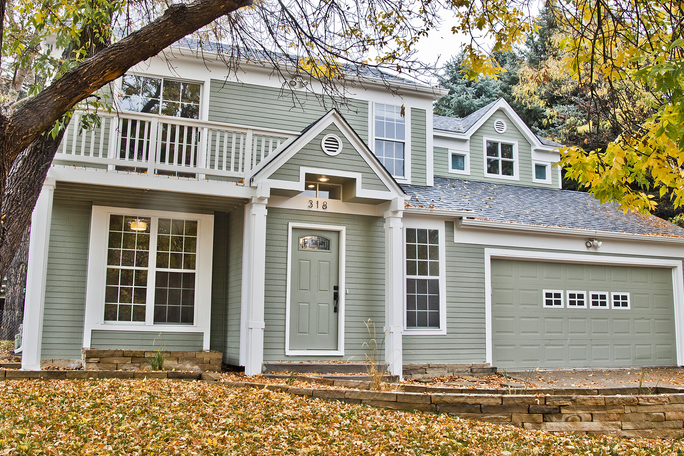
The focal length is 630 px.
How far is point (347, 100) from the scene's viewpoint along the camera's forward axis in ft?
40.6

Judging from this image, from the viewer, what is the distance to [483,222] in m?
12.4

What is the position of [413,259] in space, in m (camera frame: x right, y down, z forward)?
(1.38, 0.60, 12.12)

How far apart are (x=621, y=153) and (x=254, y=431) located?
3920mm

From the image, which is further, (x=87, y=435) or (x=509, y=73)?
(x=509, y=73)

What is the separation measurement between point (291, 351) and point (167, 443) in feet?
18.2

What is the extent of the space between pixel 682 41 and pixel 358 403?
16.3 ft

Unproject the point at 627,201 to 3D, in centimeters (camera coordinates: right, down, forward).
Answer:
(255, -24, 565)

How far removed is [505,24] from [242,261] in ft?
18.9

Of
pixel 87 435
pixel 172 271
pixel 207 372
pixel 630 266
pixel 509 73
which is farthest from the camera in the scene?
pixel 509 73

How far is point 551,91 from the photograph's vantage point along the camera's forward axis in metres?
23.6

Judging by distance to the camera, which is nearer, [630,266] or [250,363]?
[250,363]

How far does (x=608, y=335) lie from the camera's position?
45.5ft

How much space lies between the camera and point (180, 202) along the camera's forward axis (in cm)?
1062

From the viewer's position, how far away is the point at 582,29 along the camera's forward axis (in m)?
5.75

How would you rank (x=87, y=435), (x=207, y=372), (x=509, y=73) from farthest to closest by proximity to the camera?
(x=509, y=73)
(x=207, y=372)
(x=87, y=435)

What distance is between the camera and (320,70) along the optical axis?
7877mm

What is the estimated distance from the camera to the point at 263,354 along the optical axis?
33.7 ft

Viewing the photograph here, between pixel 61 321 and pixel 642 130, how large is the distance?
29.1 feet

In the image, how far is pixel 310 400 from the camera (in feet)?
23.3

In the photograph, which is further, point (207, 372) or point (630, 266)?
point (630, 266)

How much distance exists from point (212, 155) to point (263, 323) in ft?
10.6

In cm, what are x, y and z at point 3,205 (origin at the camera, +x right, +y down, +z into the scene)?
(-274, -18, 510)
